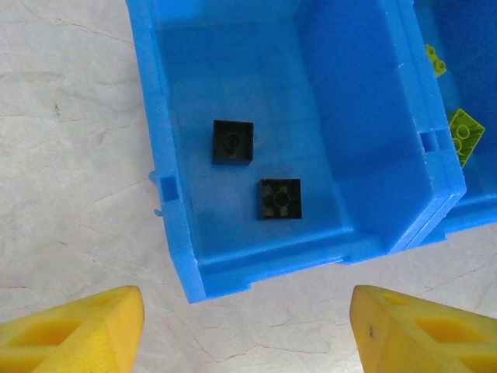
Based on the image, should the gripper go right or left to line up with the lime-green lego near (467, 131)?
right
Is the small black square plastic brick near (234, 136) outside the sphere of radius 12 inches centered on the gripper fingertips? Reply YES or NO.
NO
